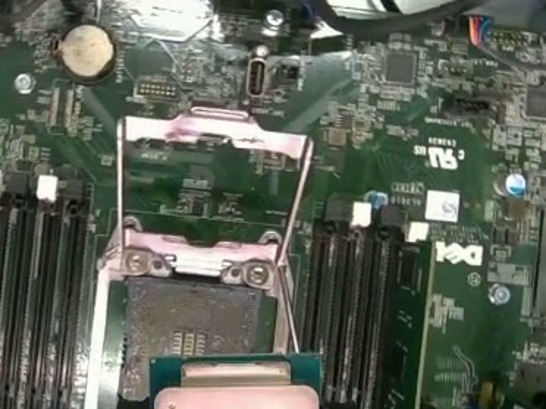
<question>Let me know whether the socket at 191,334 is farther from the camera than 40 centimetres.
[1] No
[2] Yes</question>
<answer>1</answer>
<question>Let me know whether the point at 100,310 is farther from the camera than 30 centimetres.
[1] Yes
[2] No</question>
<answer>2</answer>
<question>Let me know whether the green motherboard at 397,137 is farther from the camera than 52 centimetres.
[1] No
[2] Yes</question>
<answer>1</answer>
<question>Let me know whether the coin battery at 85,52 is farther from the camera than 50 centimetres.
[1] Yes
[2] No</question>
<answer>2</answer>
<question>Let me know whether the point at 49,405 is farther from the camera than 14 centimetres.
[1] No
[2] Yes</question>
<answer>2</answer>
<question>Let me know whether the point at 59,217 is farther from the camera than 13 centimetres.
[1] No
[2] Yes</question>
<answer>2</answer>
